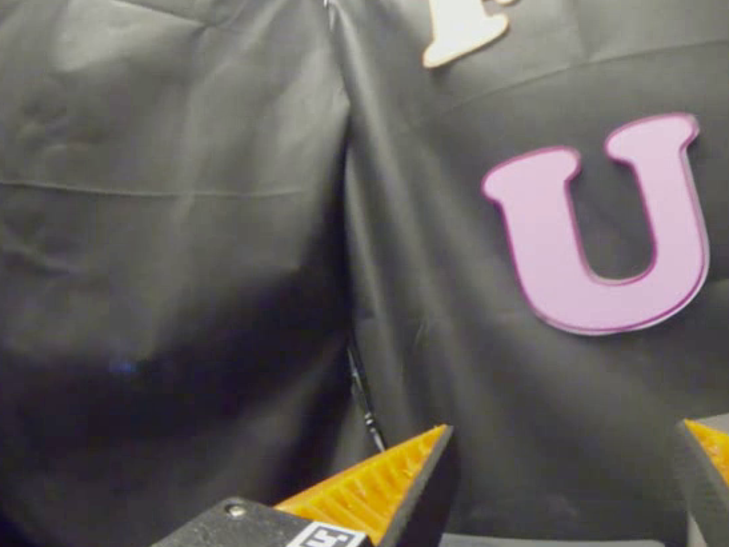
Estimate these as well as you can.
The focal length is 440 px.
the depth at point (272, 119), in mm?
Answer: 668mm
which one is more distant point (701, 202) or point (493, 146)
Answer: point (493, 146)
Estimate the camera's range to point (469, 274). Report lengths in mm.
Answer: 562mm
